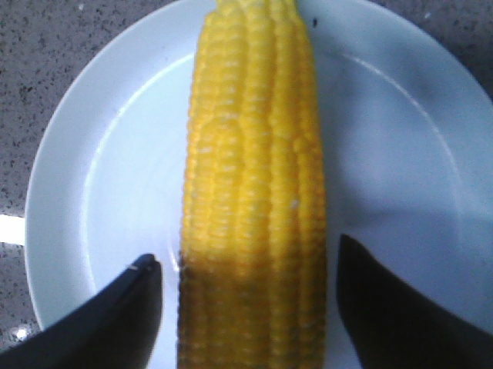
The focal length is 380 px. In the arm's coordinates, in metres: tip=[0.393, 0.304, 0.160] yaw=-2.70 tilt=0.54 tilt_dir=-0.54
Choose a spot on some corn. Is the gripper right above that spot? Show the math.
Corn: pixel (252, 274)
Where the gripper would land: (253, 279)
Error right in the picture ≈ 0.004 m
Error up in the picture ≈ 0.004 m
Picture right, in the arm's axes = (cos(yaw), sin(yaw)) = (cos(-2.70), sin(-2.70)) = (-0.904, -0.427)
Picture up, in the arm's axes = (-sin(yaw), cos(yaw)) = (0.427, -0.904)
Move = error right × picture right + error up × picture up = 0.004 × (-0.904, -0.427) + 0.004 × (0.427, -0.904) = (-0.002, -0.005) m
Goal = tip + move = (0.393, 0.304) + (-0.002, -0.005) = (0.391, 0.299) m
Distance to move = √((-0.002)² + (-0.005)²) = 0.005 m
Lined up (within 0.02 m)? 0.005 < 0.02, so yes
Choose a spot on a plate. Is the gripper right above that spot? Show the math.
Plate: pixel (408, 117)
Where the gripper would land: (253, 279)
Error right in the picture ≈ 0.049 m
Error up in the picture ≈ 0.052 m
Picture right, in the arm's axes = (cos(yaw), sin(yaw)) = (cos(-2.70), sin(-2.70)) = (-0.904, -0.427)
Picture up, in the arm's axes = (-sin(yaw), cos(yaw)) = (0.427, -0.904)
Move = error right × picture right + error up × picture up = 0.049 × (-0.904, -0.427) + 0.052 × (0.427, -0.904) = (-0.022, -0.068) m
Goal = tip + move = (0.393, 0.304) + (-0.022, -0.068) = (0.371, 0.236) m
Distance to move = √((-0.022)² + (-0.068)²) = 0.071 m
Lined up (within 0.02 m)? 0.071 ≥ 0.02, so no
